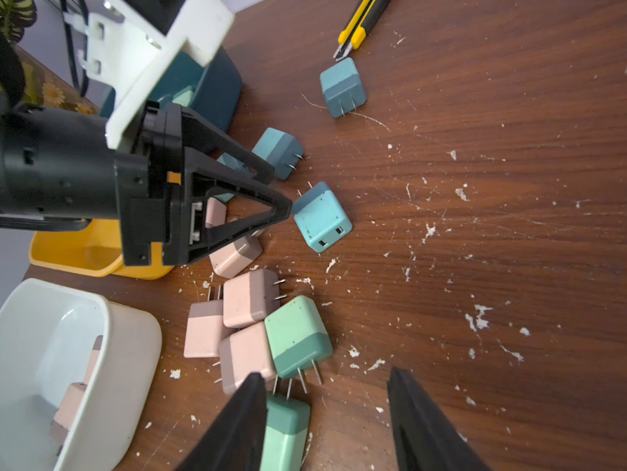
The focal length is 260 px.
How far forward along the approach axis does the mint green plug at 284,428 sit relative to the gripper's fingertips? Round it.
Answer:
The mint green plug at 284,428: 5 cm.
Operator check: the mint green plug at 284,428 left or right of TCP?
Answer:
For the mint green plug at 284,428, it's left.
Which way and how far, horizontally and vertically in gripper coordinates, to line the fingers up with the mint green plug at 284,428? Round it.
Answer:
Shift 2 cm to the left and 10 cm down.
